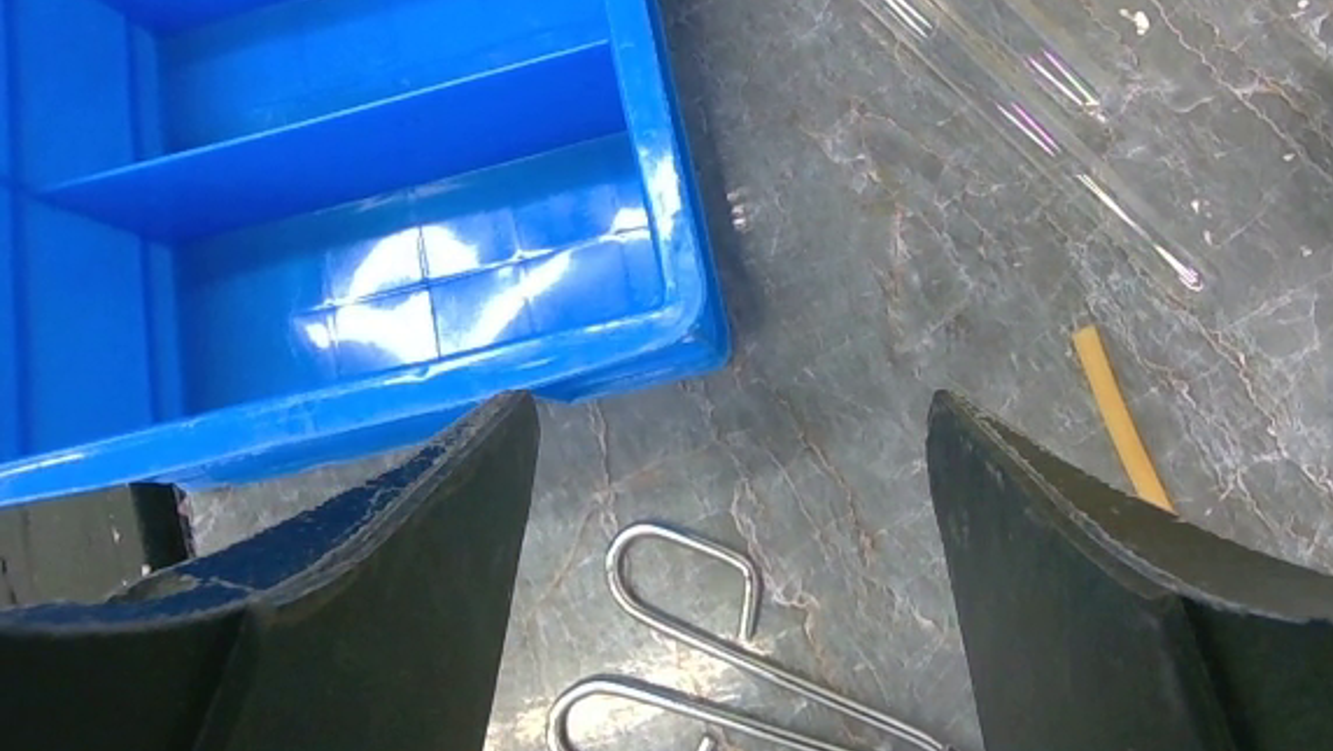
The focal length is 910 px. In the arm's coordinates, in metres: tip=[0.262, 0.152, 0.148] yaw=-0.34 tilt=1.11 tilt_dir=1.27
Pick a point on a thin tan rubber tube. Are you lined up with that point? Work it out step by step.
Thin tan rubber tube: at (1136, 460)
Spot straight below the gripper: (774, 472)
Offset right in the image: about 0.107 m
Offset up in the image: about 0.001 m
Image right, in the arm's axes = (cos(yaw), sin(yaw)) = (cos(-0.34), sin(-0.34)) = (0.943, -0.333)
Image up, in the arm's axes = (-sin(yaw), cos(yaw)) = (0.333, 0.943)
Move = offset right * image right + offset up * image up = 0.107 * (0.943, -0.333) + 0.001 * (0.333, 0.943) = (0.101, -0.035) m
Goal = tip + move = (0.262, 0.152) + (0.101, -0.035) = (0.363, 0.117) m
Distance to move = sqrt(0.101^2 + (-0.035)^2) = 0.107 m
Lined up (within 0.02 m)? 0.107 >= 0.02, so no
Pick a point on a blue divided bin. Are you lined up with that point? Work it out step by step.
Blue divided bin: at (343, 173)
Spot straight below the gripper: (774, 472)
Offset right in the image: about -0.134 m
Offset up in the image: about 0.094 m
Image right, in the arm's axes = (cos(yaw), sin(yaw)) = (cos(-0.34), sin(-0.34)) = (0.943, -0.333)
Image up, in the arm's axes = (-sin(yaw), cos(yaw)) = (0.333, 0.943)
Move = offset right * image right + offset up * image up = -0.134 * (0.943, -0.333) + 0.094 * (0.333, 0.943) = (-0.095, 0.133) m
Goal = tip + move = (0.262, 0.152) + (-0.095, 0.133) = (0.167, 0.285) m
Distance to move = sqrt((-0.095)^2 + 0.133^2) = 0.163 m
Lined up (within 0.02 m)? 0.163 >= 0.02, so no
